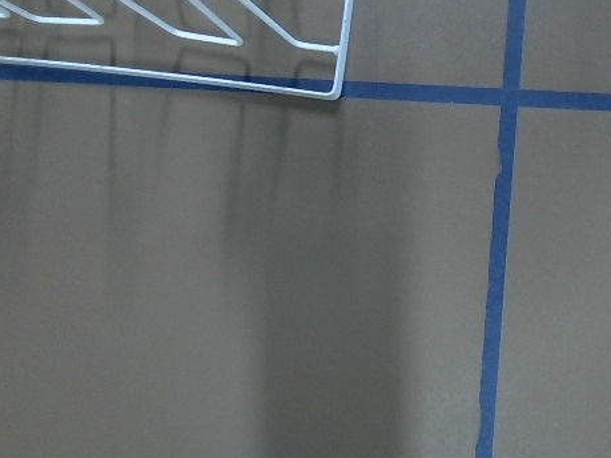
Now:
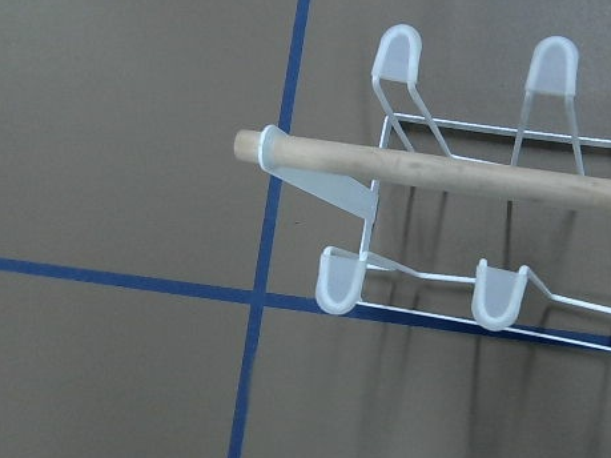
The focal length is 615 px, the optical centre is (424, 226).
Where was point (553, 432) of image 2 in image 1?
[192, 178]
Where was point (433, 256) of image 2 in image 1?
[59, 4]
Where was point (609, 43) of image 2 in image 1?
out of view
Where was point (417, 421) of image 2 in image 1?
[56, 182]
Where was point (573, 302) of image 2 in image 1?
[203, 41]
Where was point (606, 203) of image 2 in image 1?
out of view
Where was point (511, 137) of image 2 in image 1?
out of view
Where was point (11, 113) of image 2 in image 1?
out of view
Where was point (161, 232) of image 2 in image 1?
out of view
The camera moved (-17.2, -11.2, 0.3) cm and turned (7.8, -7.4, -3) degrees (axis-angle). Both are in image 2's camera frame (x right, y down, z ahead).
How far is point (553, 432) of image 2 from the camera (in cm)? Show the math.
Same point in image 1: (192, 178)
Lens distortion: small
Without the rotation = (192, 178) rotated by (-7.8, 7.4, 3) degrees = (280, 253)
Parallax in x = 280 - 553 = -273 px
Pixels from centre = 280 - 424 = -144 px
Depth = (focal length × move right - pixels from centre × move ahead) / parallax = (615 × (-17.2) - (-144) × 0.3) / (-273) = (-10578 - (-43.2)) / (-273) = -10534.8 / (-273) = 38.6 cm
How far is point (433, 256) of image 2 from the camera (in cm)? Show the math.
Same point in image 1: (59, 4)
Lens distortion: small
Without the rotation = (59, 4) rotated by (-7.8, 7.4, 3) degrees = (179, 91)
Parallax in x = 179 - 433 = -254 px
Pixels from centre = 179 - 424 = -245 px
Depth = (focal length × move right - pixels from centre × move ahead) / parallax = (615 × (-17.2) - (-245) × 0.3) / (-254) = (-10578 - (-73.5)) / (-254) = -10504.5 / (-254) = 41.4 cm
